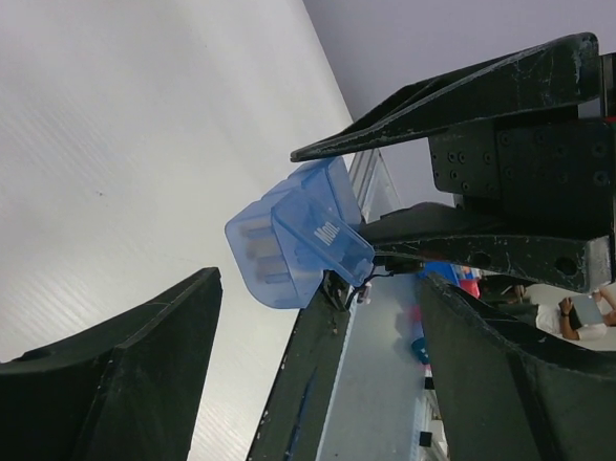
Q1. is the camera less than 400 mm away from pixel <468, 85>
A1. Yes

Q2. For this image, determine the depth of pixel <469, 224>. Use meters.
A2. Approx. 0.182 m

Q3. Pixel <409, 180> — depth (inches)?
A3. Approx. 35.2 in

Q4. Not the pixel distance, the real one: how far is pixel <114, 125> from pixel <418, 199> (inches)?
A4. Approx. 28.3 in

